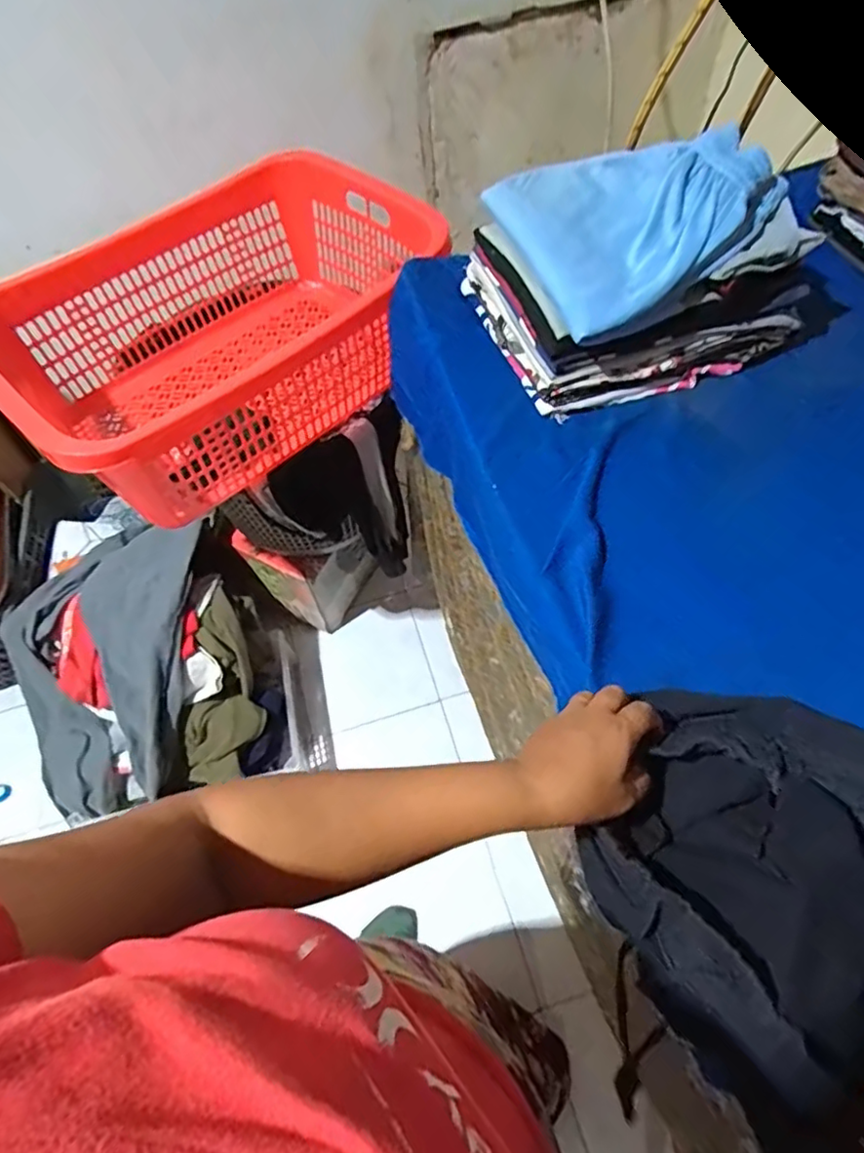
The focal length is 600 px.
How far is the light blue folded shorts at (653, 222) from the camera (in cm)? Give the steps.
Edges: (544, 294), (761, 148)
Real size ≈ 27.9 cm
Size in pixels = √((761 − 544)² + (294 − 148)²) = 262 px
Depth = focal length × real size ÷ size in pixels = 600 × 27.9 ÷ 262 = 63.9 cm
